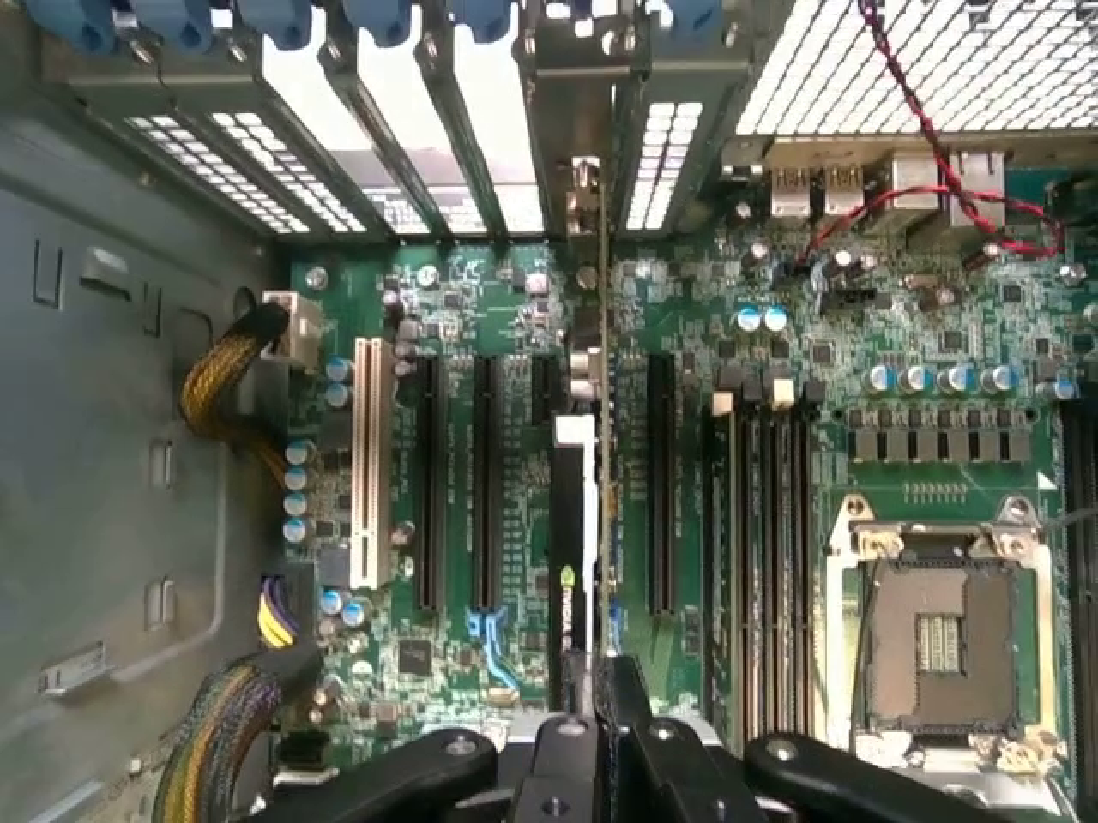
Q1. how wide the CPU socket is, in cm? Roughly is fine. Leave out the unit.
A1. 5

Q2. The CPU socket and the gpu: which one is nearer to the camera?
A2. gpu

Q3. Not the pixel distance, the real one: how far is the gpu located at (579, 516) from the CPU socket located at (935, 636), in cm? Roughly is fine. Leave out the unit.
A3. 15

